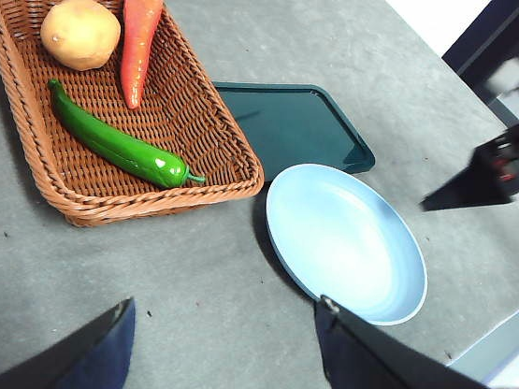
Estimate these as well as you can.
If the arm slides the potato to the right in the image, does that move it toward or away from the pepper at (160, 167)? toward
Panning a tight window horizontally from the pepper at (160, 167) toward the potato: is that a pan to the left or right? left
